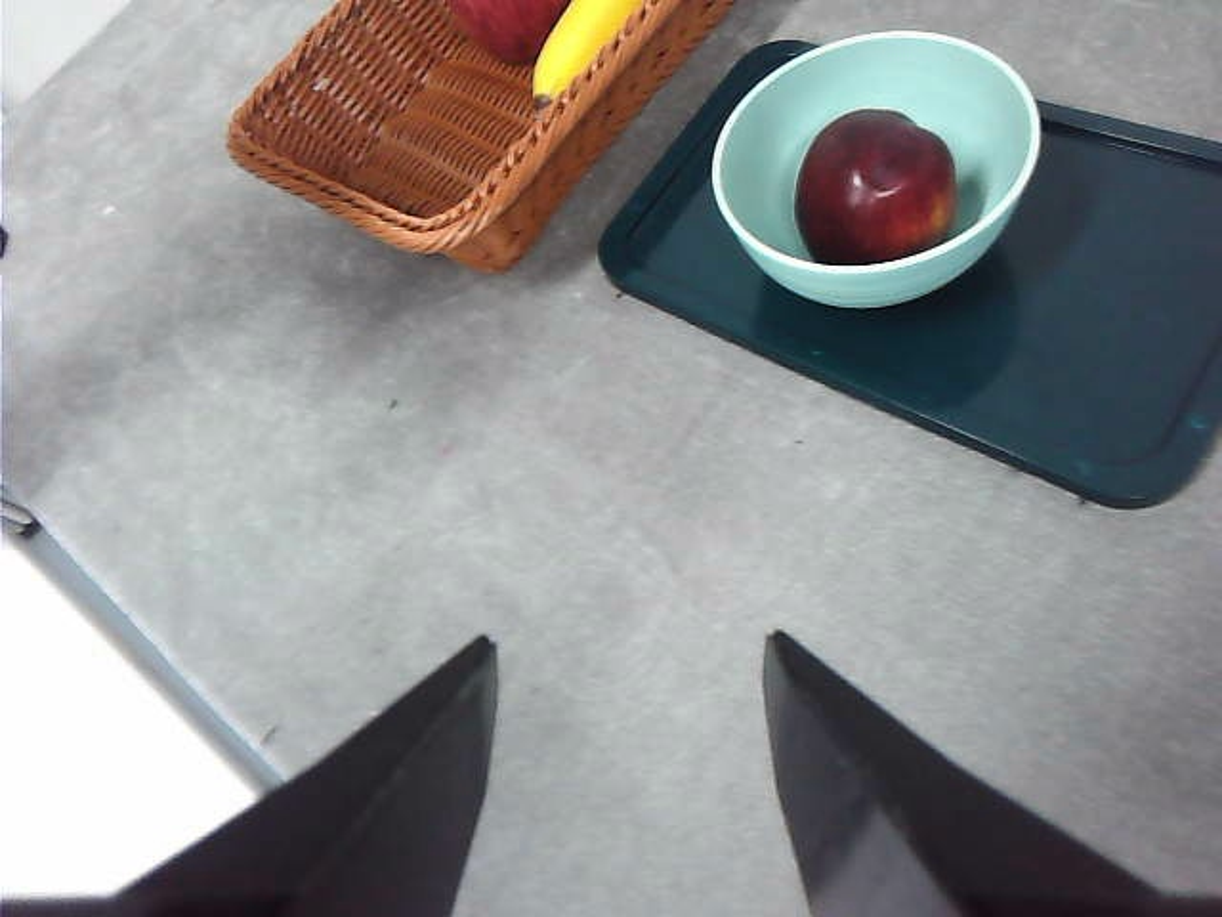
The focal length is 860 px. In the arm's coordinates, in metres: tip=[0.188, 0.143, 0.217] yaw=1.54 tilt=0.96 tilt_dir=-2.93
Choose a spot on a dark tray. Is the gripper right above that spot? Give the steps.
Dark tray: pixel (1072, 362)
Going straight down, the gripper lands at: (818, 846)
Offset right in the image ≈ 0.114 m
Offset up in the image ≈ 0.164 m
Image right, in the arm's axes = (cos(yaw), sin(yaw)) = (cos(1.54), sin(1.54)) = (0.031, 1.000)
Image up, in the arm's axes = (-sin(yaw), cos(yaw)) = (-1.000, 0.031)
Move = offset right × image right + offset up × image up = 0.114 × (0.031, 1.000) + 0.164 × (-1.000, 0.031) = (-0.160, 0.119) m
New position = tip + move = (0.188, 0.143) + (-0.160, 0.119) = (0.028, 0.262) m
Length of the move = √((-0.160)² + 0.119²) = 0.199 m
Lined up (within 0.02 m)? 0.199 ≥ 0.02, so no
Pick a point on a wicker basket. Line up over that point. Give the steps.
Wicker basket: pixel (430, 146)
Going straight down, the gripper lands at: (818, 846)
Offset right in the image ≈ -0.172 m
Offset up in the image ≈ 0.366 m
Image right, in the arm's axes = (cos(yaw), sin(yaw)) = (cos(1.54), sin(1.54)) = (0.031, 1.000)
Image up, in the arm's axes = (-sin(yaw), cos(yaw)) = (-1.000, 0.031)
Move = offset right × image right + offset up × image up = -0.172 × (0.031, 1.000) + 0.366 × (-1.000, 0.031) = (-0.371, -0.161) m
New position = tip + move = (0.188, 0.143) + (-0.371, -0.161) = (-0.183, -0.018) m
Length of the move = √((-0.371)² + (-0.161)²) = 0.404 m
Lined up to begin with (within 0.02 m)? 0.404 ≥ 0.02, so no
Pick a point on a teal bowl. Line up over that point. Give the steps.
Teal bowl: pixel (875, 285)
Going straight down, the gripper lands at: (818, 846)
Offset right in the image ≈ 0.048 m
Offset up in the image ≈ 0.180 m
Image right, in the arm's axes = (cos(yaw), sin(yaw)) = (cos(1.54), sin(1.54)) = (0.031, 1.000)
Image up, in the arm's axes = (-sin(yaw), cos(yaw)) = (-1.000, 0.031)
Move = offset right × image right + offset up × image up = 0.048 × (0.031, 1.000) + 0.180 × (-1.000, 0.031) = (-0.179, 0.054) m
New position = tip + move = (0.188, 0.143) + (-0.179, 0.054) = (0.009, 0.197) m
Length of the move = √((-0.179)² + 0.054²) = 0.187 m
Lined up to begin with (within 0.02 m)? 0.187 ≥ 0.02, so no
